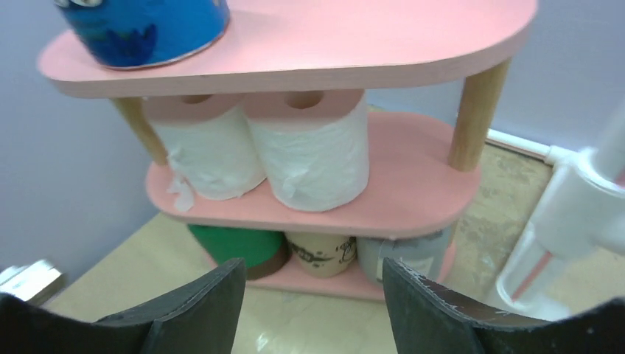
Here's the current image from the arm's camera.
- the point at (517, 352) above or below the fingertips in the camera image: Below.
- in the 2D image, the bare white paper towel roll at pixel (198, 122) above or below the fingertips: Above.
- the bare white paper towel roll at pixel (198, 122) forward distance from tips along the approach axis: 16 centimeters.
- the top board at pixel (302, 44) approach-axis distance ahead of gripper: 13 centimeters.
